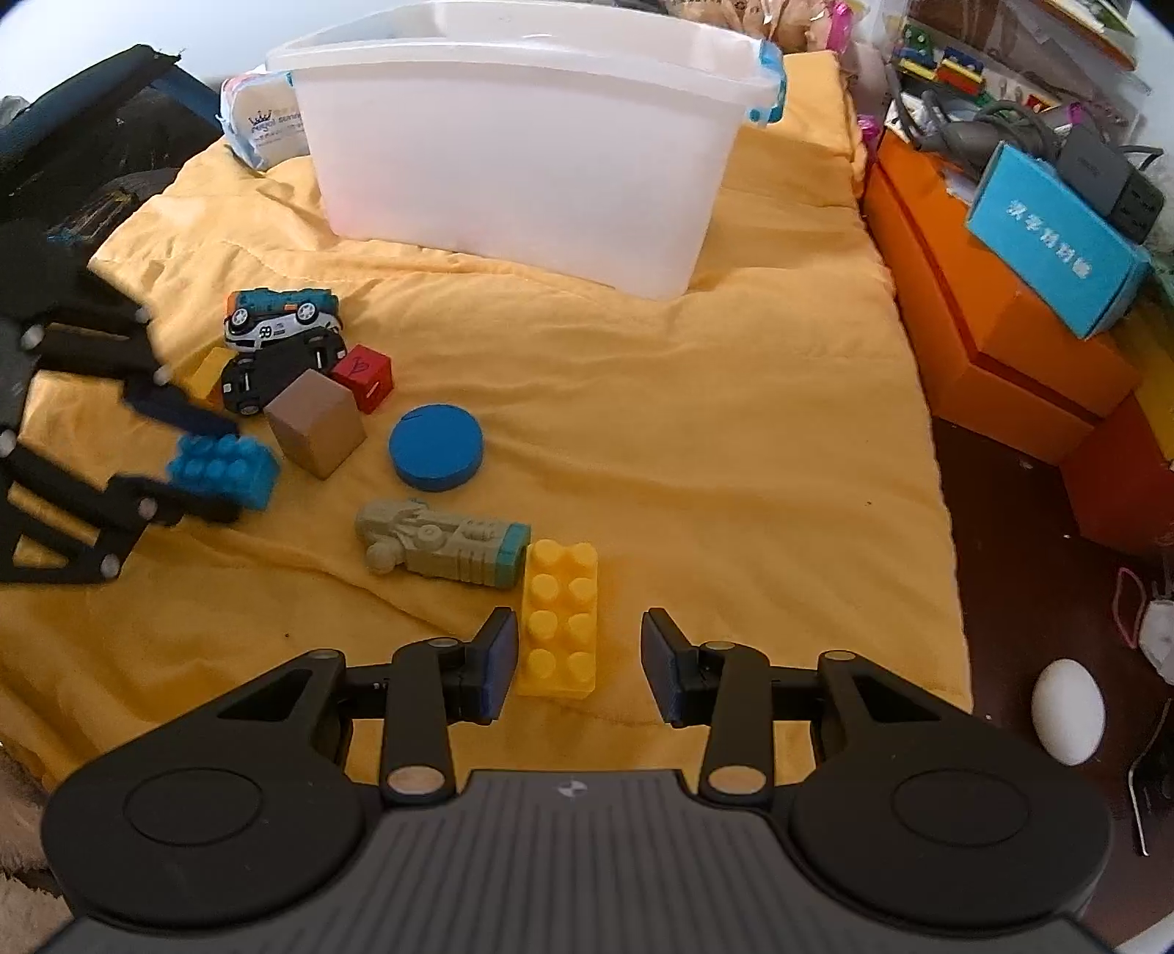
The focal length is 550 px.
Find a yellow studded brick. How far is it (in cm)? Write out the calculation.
Pixel: (559, 615)
Endpoints: (554, 699), (567, 543)
Apparent span = √((567 − 554)² + (699 − 543)²) = 157 px
True span ≈ 5.1 cm
Depth = focal length × true span ÷ apparent span = 550 × 5.1 ÷ 157 = 17.9 cm
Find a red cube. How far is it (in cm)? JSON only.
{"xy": [362, 375], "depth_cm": 21.2}
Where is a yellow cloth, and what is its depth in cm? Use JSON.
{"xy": [732, 454], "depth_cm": 22.2}
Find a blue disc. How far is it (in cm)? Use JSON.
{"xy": [438, 445], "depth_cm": 20.7}
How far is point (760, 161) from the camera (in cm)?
37.9
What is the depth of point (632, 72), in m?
0.167
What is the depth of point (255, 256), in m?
0.271
